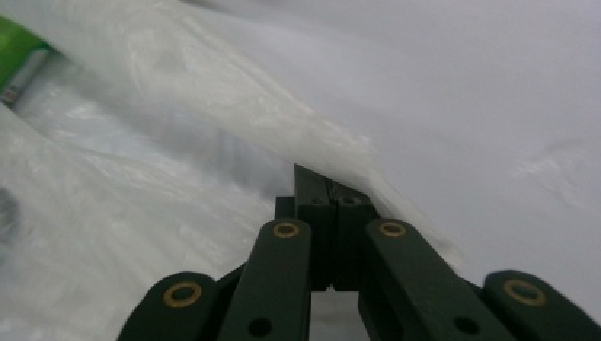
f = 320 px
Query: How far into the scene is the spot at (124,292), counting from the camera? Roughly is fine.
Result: 4 inches
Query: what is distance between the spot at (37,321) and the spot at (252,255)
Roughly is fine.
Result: 3 inches
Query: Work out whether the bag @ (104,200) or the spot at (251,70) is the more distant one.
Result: The spot at (251,70)
